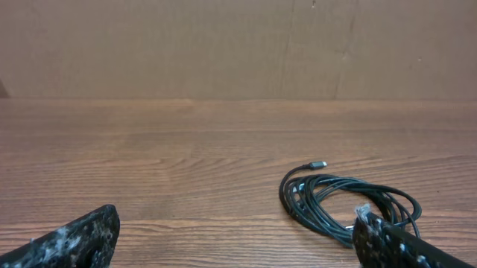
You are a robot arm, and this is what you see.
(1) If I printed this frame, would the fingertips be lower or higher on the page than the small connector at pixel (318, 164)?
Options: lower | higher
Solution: lower
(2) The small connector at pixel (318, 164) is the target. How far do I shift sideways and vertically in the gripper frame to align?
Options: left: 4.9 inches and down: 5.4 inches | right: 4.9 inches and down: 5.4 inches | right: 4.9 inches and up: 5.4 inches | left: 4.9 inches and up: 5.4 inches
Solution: right: 4.9 inches and down: 5.4 inches
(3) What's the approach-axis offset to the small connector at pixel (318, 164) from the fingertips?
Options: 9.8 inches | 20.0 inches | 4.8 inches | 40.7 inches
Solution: 9.8 inches
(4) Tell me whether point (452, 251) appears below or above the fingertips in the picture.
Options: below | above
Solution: below
